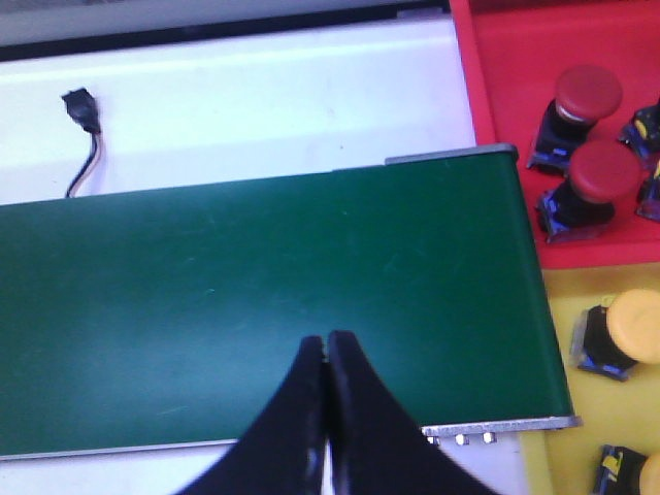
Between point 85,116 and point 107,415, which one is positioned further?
point 85,116

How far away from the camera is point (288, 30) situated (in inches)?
17.40

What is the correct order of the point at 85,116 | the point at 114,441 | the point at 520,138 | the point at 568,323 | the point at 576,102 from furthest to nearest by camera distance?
the point at 85,116 > the point at 520,138 > the point at 568,323 > the point at 576,102 > the point at 114,441

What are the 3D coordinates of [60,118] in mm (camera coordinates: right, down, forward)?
(-223, -98, 429)

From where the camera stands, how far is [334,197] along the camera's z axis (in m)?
0.30

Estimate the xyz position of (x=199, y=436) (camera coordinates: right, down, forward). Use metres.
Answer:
(-0.065, 0.102, 0.260)

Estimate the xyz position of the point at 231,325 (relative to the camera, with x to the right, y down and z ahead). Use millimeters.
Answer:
(-52, 50, 280)

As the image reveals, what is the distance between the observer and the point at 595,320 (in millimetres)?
291

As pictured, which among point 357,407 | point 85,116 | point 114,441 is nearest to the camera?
point 357,407

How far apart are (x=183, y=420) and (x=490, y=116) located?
0.907 ft

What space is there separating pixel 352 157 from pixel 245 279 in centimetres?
14.8

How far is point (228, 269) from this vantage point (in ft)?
0.96

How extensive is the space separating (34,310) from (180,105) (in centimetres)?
20.5

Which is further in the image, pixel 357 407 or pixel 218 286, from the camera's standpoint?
pixel 218 286

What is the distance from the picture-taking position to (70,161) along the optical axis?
0.41 metres

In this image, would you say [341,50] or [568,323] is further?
[341,50]

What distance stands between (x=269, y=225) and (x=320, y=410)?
221 mm

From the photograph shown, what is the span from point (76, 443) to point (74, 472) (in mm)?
82

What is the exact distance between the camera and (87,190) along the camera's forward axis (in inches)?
15.77

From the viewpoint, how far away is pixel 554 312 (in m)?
0.33

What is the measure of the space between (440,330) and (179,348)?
14.1cm

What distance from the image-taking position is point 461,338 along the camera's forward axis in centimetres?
26.7

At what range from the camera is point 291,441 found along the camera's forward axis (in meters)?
0.07
